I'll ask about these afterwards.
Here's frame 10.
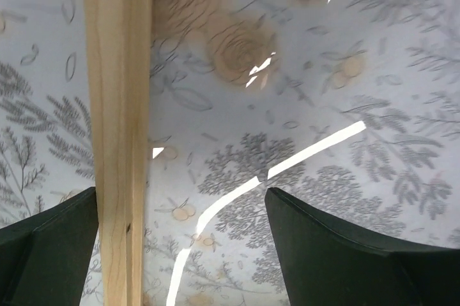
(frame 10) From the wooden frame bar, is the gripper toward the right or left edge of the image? right
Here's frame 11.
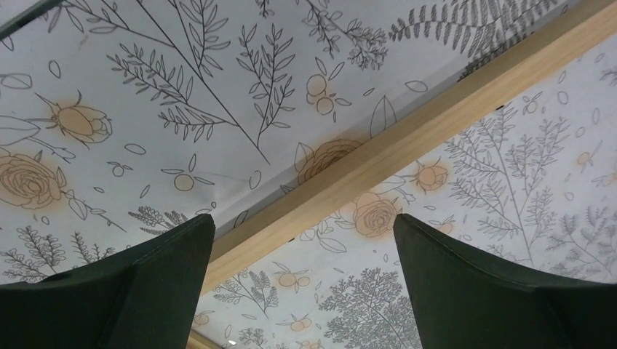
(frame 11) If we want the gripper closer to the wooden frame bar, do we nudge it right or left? right
